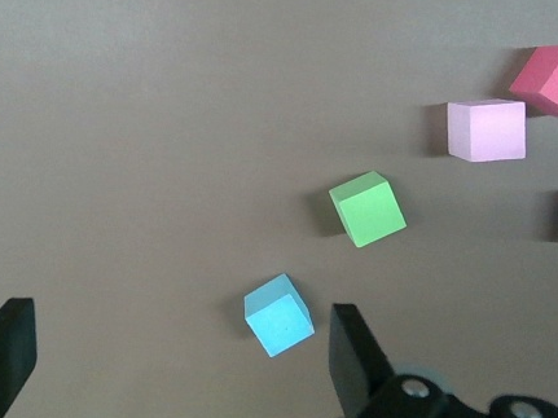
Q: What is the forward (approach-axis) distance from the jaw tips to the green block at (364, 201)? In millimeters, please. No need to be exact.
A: 396
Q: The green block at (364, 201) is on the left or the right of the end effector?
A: right
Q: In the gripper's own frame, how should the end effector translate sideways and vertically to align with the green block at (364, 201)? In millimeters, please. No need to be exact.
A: 177 right, 43 down
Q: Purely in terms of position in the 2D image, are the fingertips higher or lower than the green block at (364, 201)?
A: lower
